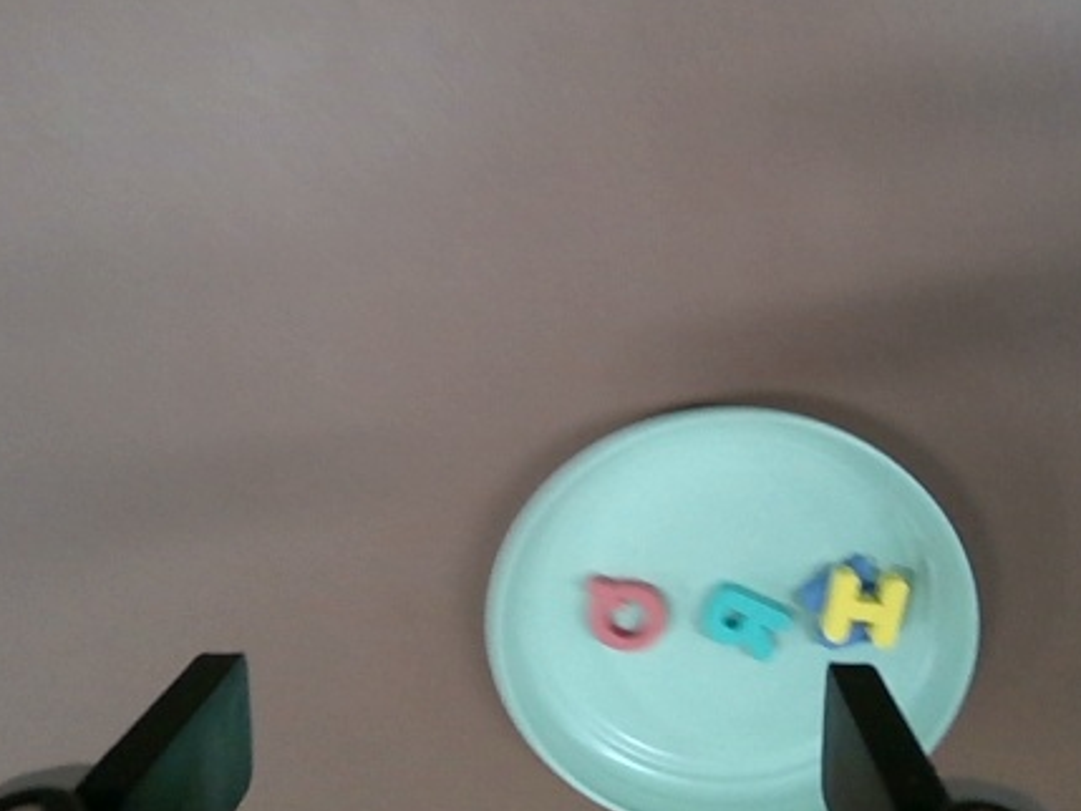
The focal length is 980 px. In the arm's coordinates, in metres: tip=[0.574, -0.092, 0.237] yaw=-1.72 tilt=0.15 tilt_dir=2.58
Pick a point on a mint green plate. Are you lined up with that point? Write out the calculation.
Mint green plate: pixel (689, 734)
Where the gripper would land: (610, 360)
Gap right in the picture ≈ 0.031 m
Gap up in the picture ≈ -0.174 m
Picture right, in the arm's axes = (cos(yaw), sin(yaw)) = (cos(-1.72), sin(-1.72)) = (-0.149, -0.989)
Picture up, in the arm's axes = (-sin(yaw), cos(yaw)) = (0.989, -0.149)
Move = gap right · picture right + gap up · picture up = 0.031 · (-0.149, -0.989) + (-0.174) · (0.989, -0.149) = (-0.177, -0.005) m
New position = tip + move = (0.574, -0.092) + (-0.177, -0.005) = (0.397, -0.097) m
Distance to move = √((-0.177)² + (-0.005)²) = 0.177 m
Lined up (within 0.02 m)? 0.177 ≥ 0.02, so no
